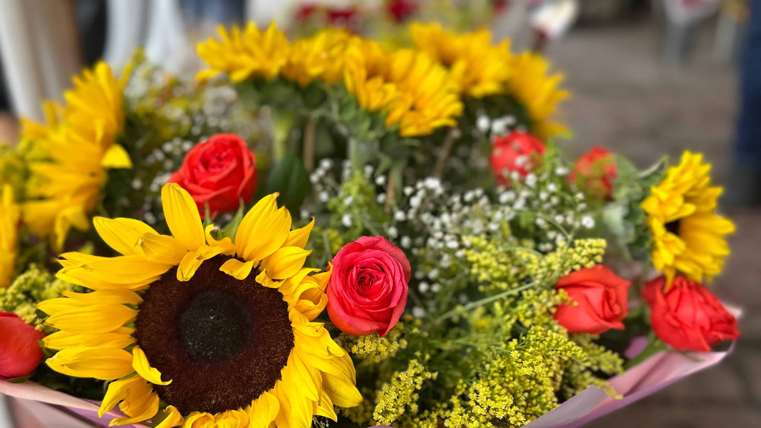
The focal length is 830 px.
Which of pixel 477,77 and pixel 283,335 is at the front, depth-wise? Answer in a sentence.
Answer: Of pixel 477,77 and pixel 283,335, the one in front from the camera's view is pixel 283,335.
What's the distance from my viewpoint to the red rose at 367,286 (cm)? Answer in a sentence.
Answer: Looking through the camera, the red rose at 367,286 is about 40.9 centimetres away.
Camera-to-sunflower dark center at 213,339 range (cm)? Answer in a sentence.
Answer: The scene depth at the sunflower dark center at 213,339 is 43.4 centimetres.
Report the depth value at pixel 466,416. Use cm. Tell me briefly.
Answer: Pixel 466,416 lies at roughly 44.0 centimetres from the camera.
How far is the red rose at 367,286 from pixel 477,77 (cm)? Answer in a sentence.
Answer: Pixel 477,77 lies at a distance from the red rose at 367,286 of about 24.3 centimetres.
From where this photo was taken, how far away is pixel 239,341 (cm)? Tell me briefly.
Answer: The camera is separated from pixel 239,341 by 43.5 centimetres.
